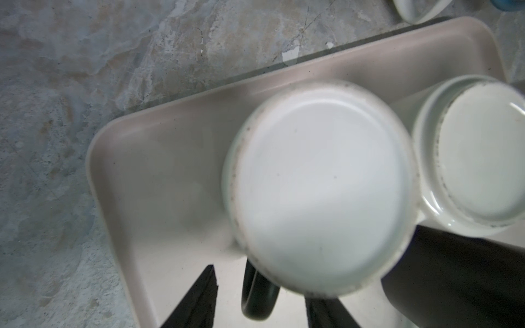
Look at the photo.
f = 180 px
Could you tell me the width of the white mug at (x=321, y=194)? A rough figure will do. 7 centimeters
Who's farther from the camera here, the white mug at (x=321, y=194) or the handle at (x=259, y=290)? The handle
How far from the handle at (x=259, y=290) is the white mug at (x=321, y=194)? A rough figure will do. 7 centimeters
